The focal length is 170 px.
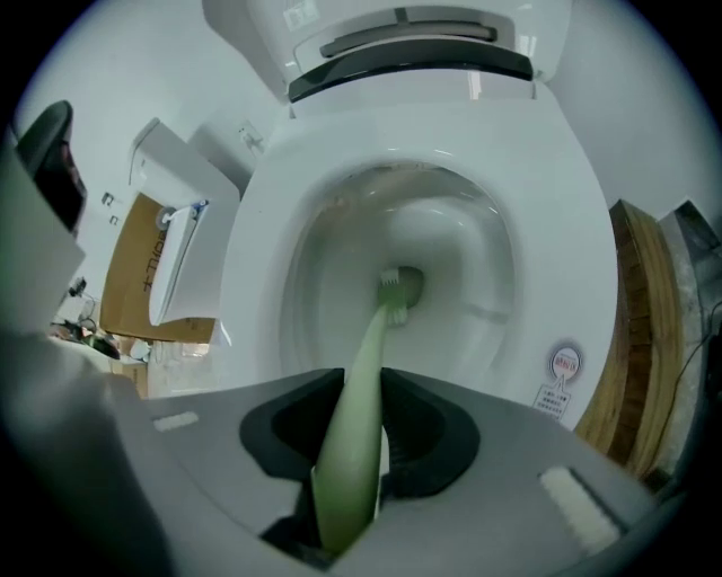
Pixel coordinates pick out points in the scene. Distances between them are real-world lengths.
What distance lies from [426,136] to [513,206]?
104mm

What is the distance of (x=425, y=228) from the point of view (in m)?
0.30

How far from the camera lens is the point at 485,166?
11.0cm

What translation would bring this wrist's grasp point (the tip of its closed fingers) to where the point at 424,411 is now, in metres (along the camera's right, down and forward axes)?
(0.034, 0.004, -0.043)

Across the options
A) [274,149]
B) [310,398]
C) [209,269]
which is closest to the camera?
[310,398]

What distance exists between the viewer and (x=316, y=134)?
0.16 m

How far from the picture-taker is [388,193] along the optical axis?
0.28 m

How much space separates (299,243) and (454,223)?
25.1 cm

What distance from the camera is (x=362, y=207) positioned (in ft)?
0.99

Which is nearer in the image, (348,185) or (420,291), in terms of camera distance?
(348,185)

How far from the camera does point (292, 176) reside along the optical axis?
0.541 ft

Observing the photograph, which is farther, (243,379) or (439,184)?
(439,184)

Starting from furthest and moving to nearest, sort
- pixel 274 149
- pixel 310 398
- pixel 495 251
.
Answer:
pixel 495 251
pixel 274 149
pixel 310 398

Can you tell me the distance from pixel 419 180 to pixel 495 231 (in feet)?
0.47

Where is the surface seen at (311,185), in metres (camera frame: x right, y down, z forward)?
(-0.058, -0.110, 0.167)

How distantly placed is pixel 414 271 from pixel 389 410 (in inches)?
12.20

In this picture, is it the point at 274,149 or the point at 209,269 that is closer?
the point at 274,149

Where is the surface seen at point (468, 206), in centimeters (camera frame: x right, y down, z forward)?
(16.6, -12.5, 23.2)

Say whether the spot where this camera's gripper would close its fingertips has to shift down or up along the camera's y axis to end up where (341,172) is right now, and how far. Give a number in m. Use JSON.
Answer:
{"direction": "up", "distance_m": 0.178}

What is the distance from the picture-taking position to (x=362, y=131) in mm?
147

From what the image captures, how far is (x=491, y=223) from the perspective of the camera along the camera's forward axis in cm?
21.1

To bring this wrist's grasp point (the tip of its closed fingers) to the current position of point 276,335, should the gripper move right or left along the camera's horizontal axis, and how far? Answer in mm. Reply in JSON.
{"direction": "left", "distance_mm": 75}

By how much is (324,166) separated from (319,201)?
0.130 feet

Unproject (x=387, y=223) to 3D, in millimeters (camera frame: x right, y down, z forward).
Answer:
(45, -121, 321)

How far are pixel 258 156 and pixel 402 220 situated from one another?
22.52 inches

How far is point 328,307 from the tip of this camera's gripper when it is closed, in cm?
18.8

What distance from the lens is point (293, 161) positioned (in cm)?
16.5
